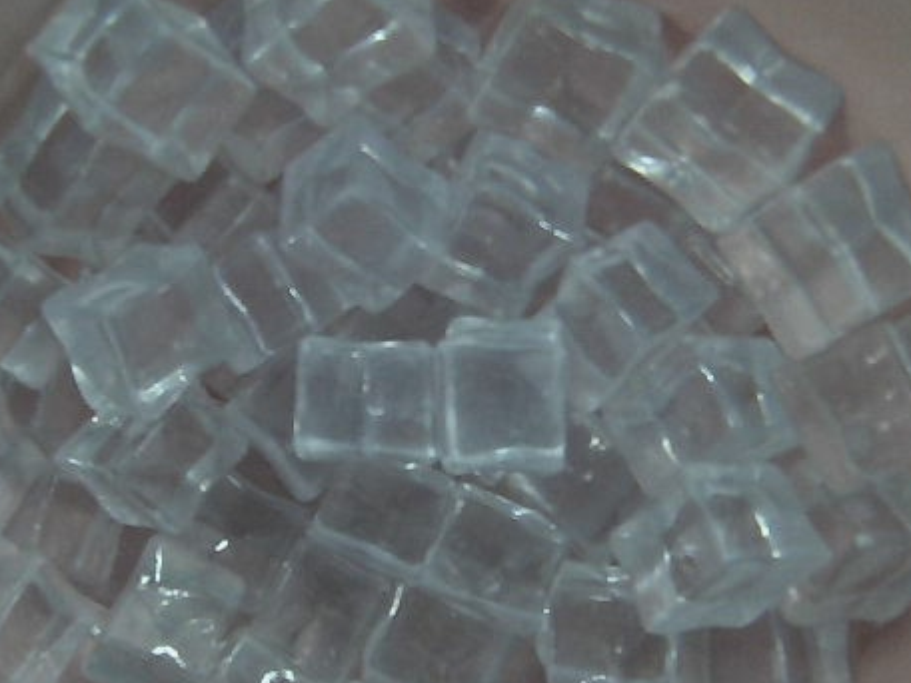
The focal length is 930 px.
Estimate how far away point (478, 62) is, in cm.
16.5
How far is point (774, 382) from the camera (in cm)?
16.2
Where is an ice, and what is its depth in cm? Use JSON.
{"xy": [726, 132], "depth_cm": 15.9}
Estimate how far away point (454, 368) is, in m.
0.171
